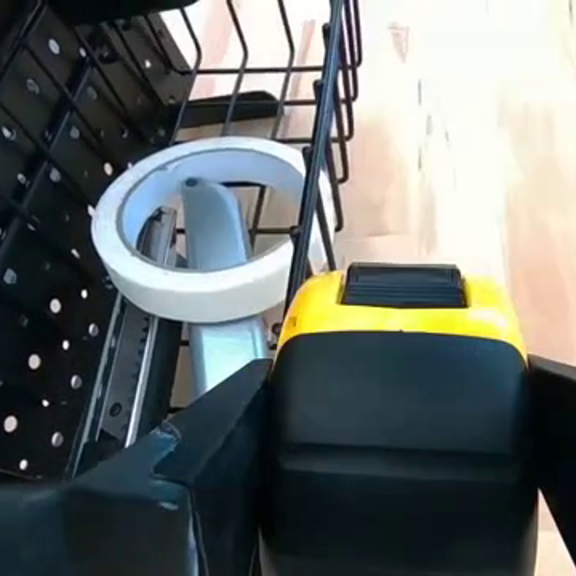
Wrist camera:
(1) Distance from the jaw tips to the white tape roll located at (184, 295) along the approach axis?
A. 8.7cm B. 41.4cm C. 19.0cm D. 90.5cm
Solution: A.
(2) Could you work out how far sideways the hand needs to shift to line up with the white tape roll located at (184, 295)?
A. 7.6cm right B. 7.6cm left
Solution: B.
